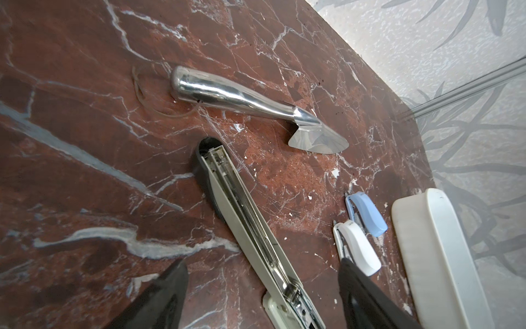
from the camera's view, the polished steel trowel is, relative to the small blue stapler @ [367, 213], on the left.
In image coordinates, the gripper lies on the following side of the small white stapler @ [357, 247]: left.
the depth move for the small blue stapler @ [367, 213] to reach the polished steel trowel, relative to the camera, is closer
